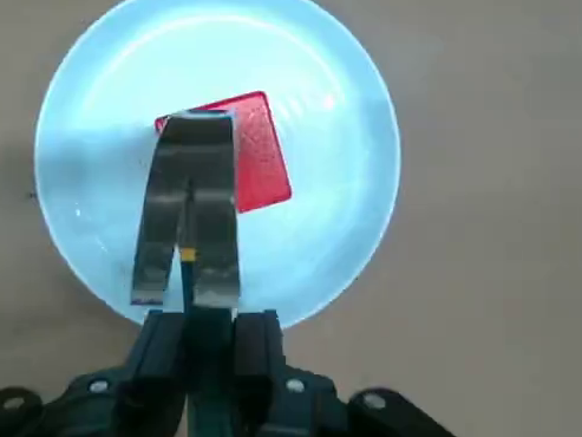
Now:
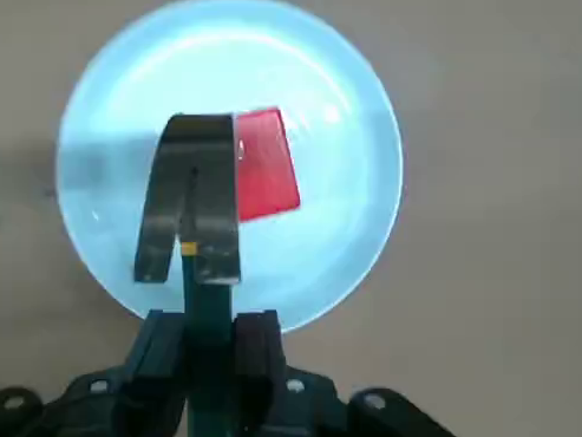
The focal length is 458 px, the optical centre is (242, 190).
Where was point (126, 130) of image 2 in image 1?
[108, 125]
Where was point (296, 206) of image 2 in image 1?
[288, 195]
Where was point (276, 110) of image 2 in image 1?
[262, 95]
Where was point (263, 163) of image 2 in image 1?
[252, 155]
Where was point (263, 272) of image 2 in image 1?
[259, 267]
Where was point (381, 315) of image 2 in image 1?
[382, 307]
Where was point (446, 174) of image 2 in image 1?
[445, 158]
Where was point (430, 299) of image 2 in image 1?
[431, 288]
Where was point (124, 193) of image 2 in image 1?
[107, 190]
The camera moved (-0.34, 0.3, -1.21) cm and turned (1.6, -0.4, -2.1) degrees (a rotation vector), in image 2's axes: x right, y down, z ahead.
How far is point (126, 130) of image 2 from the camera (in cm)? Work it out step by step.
In image 1: (108, 125)
Lens distortion: small
Without the rotation = (108, 125) rotated by (-1.6, 0.4, 2.1) degrees = (114, 133)
Shift in x = 114 − 126 = -12 px
Pixels from centre = 114 − 242 = -128 px
Depth = (focal length × move right − pixels from centre × move ahead) ÷ shift = (458 × (-0.34) − (-128) × (-1.21)) ÷ (-12) = (-155.72 − 154.88) ÷ (-12) = -310.6 ÷ (-12) = 25.9 cm
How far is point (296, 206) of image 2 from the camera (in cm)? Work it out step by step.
In image 1: (288, 195)
Lens distortion: small
Without the rotation = (288, 195) rotated by (-1.6, 0.4, 2.1) degrees = (291, 210)
Shift in x = 291 − 296 = -5 px, too small to triangulate
Depth ≈ 22.3 cm
